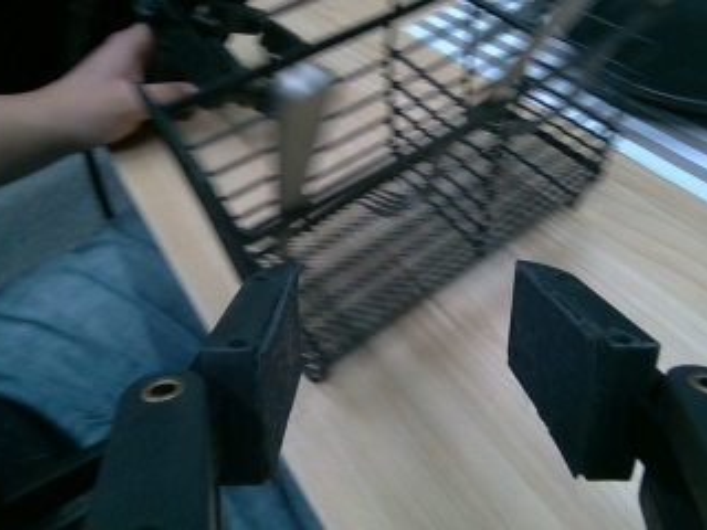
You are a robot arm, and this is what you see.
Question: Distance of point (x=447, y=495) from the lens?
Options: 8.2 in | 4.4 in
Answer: 8.2 in

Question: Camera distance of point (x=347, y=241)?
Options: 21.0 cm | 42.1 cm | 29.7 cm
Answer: 29.7 cm

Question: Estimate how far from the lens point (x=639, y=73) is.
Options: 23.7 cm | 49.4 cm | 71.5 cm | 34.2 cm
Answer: 34.2 cm

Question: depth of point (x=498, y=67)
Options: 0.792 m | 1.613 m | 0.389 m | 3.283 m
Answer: 0.389 m

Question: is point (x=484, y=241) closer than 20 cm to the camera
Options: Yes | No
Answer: No

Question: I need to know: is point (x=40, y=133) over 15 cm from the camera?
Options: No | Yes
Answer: Yes

